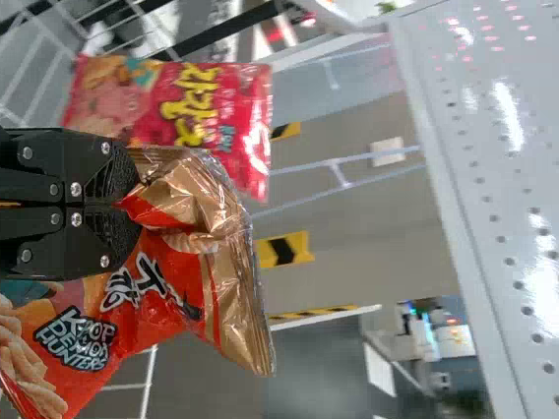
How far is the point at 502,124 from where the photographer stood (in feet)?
0.98

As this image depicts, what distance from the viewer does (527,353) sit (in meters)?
0.22

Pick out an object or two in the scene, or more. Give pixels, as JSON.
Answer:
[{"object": "snack bag", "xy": [165, 289]}]

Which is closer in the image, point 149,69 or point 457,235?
point 457,235

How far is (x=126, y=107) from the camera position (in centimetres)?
38.0

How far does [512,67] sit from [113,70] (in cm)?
37.9

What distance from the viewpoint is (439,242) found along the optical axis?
1462 mm

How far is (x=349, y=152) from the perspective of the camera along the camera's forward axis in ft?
5.45

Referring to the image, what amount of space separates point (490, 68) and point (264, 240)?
132.5 centimetres

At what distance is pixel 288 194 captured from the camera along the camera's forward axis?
66.50 inches

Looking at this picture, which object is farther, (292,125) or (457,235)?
(292,125)

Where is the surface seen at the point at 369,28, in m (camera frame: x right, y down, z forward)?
(0.100, -0.202, 0.427)

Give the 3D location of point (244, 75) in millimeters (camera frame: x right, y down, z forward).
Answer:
(-39, -151, 431)

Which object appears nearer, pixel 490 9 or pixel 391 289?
pixel 490 9

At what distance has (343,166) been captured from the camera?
1646mm

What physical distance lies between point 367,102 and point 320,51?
1.39 meters

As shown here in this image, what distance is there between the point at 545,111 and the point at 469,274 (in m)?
0.14

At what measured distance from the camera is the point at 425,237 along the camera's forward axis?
142.7 cm
